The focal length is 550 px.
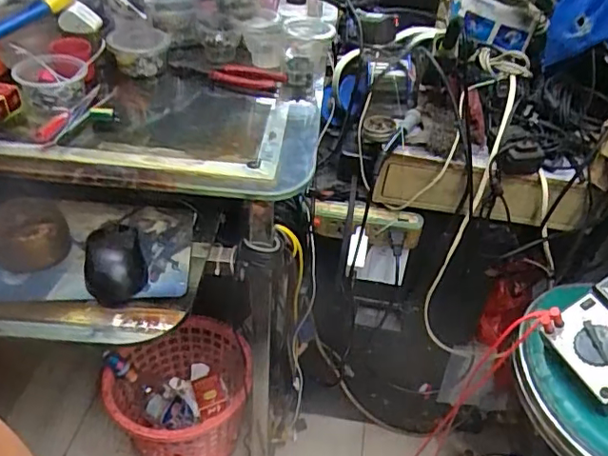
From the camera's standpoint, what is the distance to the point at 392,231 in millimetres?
808

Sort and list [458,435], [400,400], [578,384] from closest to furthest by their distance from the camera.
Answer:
[578,384], [400,400], [458,435]

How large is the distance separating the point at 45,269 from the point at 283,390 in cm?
57.3

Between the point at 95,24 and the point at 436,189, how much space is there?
53.0cm

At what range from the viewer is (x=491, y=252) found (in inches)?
32.88

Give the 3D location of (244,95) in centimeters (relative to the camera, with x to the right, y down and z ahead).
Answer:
(-8.1, -18.1, 77.1)

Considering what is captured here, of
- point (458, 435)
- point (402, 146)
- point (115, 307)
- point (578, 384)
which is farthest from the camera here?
point (458, 435)

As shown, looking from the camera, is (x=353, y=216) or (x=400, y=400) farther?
(x=400, y=400)

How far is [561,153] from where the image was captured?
2.388ft

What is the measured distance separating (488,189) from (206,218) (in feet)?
1.256

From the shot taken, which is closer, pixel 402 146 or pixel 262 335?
pixel 402 146

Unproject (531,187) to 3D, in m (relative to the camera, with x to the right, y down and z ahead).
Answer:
(0.318, -0.058, 0.749)

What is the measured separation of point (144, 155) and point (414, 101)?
418 mm

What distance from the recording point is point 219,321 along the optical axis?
1148mm

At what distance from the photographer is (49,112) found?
0.691 m

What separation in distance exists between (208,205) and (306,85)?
0.230 meters

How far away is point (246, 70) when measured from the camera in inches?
30.50

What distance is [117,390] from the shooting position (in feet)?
3.548

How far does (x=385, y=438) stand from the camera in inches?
48.27

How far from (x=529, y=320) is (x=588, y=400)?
10.1 centimetres

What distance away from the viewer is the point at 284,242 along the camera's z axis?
0.714 metres

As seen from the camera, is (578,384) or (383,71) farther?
(383,71)

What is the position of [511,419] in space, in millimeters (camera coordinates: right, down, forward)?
(492, 454, 1265)
